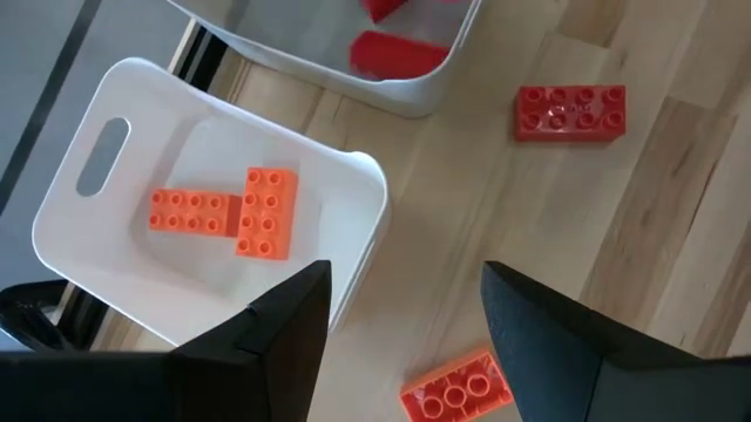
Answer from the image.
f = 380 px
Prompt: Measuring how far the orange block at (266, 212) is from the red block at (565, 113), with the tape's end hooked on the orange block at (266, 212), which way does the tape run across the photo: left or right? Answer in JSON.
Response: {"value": "right"}

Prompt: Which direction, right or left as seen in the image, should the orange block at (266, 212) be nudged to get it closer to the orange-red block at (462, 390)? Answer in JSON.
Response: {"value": "right"}

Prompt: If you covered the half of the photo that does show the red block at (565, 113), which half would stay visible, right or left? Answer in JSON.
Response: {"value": "left"}

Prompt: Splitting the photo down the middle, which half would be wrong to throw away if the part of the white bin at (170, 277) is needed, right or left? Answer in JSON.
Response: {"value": "left"}

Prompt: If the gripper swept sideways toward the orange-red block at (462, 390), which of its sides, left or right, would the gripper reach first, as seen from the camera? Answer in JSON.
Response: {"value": "left"}

